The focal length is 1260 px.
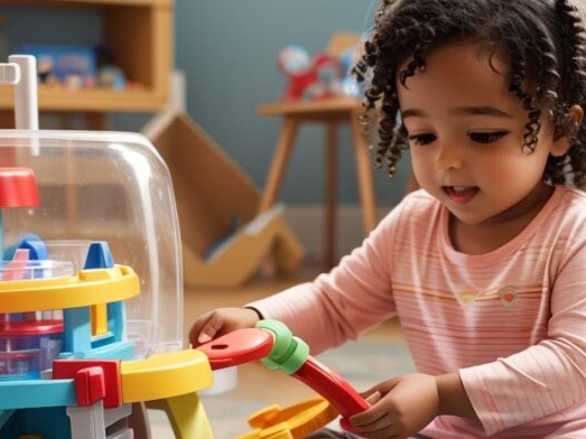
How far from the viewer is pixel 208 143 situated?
388cm

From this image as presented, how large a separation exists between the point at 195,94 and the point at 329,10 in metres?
0.67

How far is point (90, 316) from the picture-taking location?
904 millimetres

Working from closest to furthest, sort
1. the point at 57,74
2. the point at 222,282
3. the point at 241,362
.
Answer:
the point at 241,362 → the point at 222,282 → the point at 57,74

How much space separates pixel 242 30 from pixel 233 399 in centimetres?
292

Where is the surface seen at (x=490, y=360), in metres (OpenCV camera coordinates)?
(0.17, 0.12, 1.09)

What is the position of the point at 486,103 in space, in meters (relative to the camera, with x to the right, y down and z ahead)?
(0.16, -0.10, 1.04)

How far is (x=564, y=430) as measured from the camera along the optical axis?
1.05 metres

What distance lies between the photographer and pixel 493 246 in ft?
3.68

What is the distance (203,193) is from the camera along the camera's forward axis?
3969 millimetres

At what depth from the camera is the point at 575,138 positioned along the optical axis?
1125 millimetres

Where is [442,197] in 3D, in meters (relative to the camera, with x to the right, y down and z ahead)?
(0.13, -0.02, 1.09)

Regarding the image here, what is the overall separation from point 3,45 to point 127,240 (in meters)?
3.48

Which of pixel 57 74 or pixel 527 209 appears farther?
pixel 57 74

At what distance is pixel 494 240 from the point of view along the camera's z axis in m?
1.12

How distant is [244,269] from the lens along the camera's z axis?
3.49 metres

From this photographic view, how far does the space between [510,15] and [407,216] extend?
0.23 metres

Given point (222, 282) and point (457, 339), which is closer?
point (457, 339)

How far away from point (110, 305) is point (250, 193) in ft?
9.78

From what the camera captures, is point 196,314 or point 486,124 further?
point 196,314

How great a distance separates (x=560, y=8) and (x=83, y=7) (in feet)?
11.7

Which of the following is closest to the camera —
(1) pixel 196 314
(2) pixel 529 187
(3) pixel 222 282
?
(2) pixel 529 187

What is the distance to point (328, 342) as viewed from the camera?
120cm
